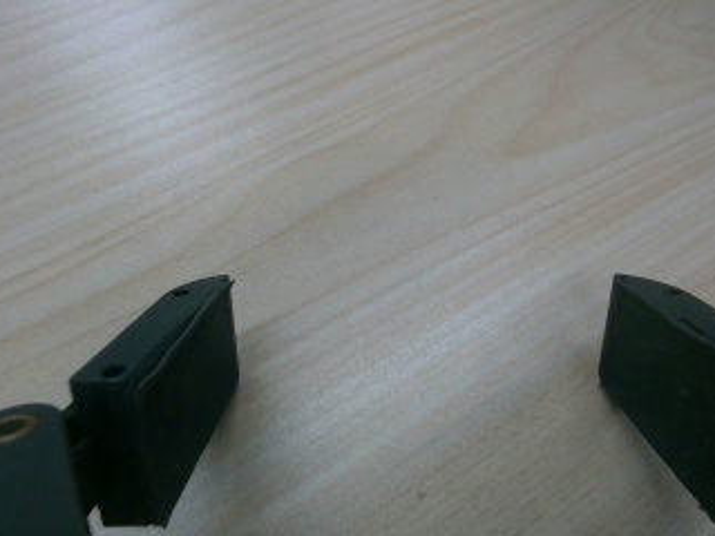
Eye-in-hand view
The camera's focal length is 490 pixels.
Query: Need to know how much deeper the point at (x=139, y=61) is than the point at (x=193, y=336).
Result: approximately 8.3 centimetres
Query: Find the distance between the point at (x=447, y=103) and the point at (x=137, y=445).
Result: approximately 12.4 centimetres
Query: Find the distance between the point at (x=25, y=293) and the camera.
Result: approximately 11.9 centimetres
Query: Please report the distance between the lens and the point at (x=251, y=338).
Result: approximately 11.2 centimetres
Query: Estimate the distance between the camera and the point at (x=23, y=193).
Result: approximately 13.3 centimetres
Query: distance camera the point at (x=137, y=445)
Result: approximately 6.2 centimetres
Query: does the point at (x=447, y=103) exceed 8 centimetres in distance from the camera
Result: yes
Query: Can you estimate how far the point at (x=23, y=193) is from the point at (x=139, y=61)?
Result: approximately 5.5 centimetres
